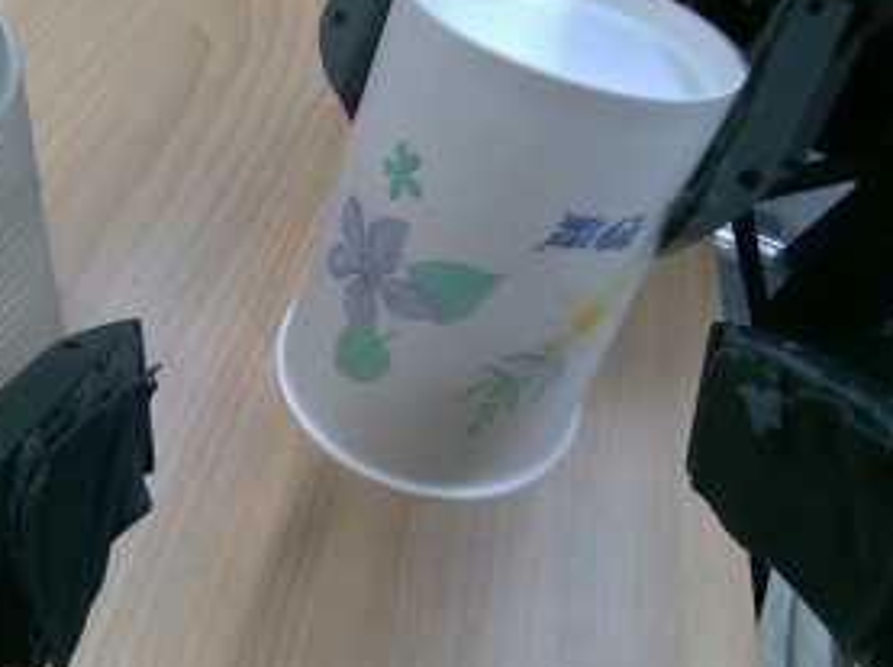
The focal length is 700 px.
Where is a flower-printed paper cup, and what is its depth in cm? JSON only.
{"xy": [552, 88], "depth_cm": 8.8}
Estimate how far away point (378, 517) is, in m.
0.208
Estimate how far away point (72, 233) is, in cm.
23.5
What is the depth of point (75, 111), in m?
0.266
